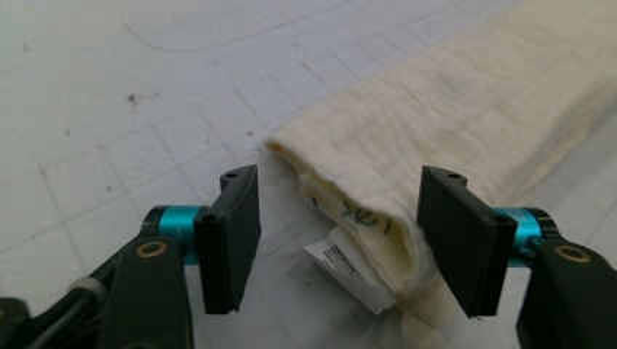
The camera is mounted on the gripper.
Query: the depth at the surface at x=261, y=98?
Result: It's about 14.4 centimetres away.
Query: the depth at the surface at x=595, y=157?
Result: It's about 15.7 centimetres away.
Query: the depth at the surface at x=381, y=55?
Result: It's about 17.5 centimetres away.
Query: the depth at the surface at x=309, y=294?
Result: It's about 10.1 centimetres away.
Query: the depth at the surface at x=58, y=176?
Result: It's about 10.9 centimetres away.
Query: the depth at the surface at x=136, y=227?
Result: It's about 10.4 centimetres away.
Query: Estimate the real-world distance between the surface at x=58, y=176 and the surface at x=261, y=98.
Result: I'd say 8.3 centimetres.
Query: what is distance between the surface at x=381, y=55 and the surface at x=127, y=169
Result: 13.9 centimetres
